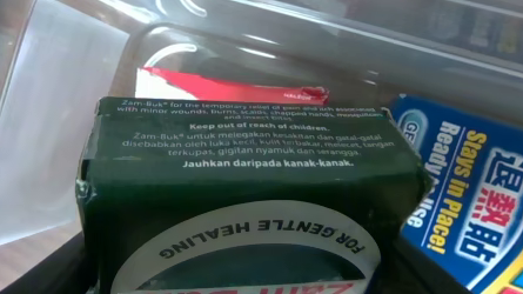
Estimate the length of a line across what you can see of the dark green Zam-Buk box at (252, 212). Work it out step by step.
Physical size ≈ 6.3 cm
Edges: (80, 212), (411, 212)
Size in the image = 411 - 80 = 331 px
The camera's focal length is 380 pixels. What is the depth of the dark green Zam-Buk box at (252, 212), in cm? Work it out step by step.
Depth = focal length * physical size / size in the image = 380 * 6.3 / 331 = 7.2 cm
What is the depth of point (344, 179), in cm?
6.9
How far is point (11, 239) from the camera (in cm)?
19.4
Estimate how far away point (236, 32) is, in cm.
17.3
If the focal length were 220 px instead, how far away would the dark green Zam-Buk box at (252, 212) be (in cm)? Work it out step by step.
Depth = focal length * physical size / size in the image = 220 * 6.3 / 331 = 4.2 cm
